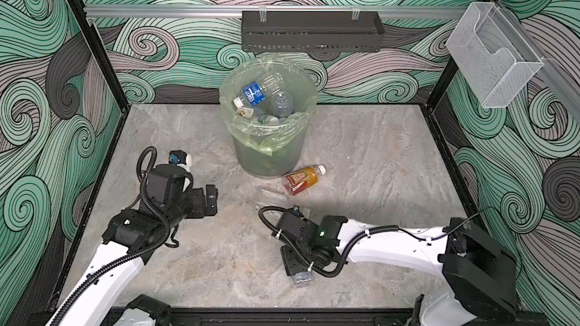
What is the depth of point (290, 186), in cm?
95.1
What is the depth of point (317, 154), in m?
1.093
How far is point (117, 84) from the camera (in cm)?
118.0
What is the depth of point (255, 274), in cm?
84.1
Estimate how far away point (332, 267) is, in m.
0.851
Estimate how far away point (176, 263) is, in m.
0.860
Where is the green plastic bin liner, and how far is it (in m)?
(300, 80), 0.944 m
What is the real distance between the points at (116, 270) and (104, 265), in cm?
2.1
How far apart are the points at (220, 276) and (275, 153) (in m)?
0.350
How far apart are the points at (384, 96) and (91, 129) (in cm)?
105.9
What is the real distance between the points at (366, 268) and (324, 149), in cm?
39.5
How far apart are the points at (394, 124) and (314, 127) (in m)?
0.295
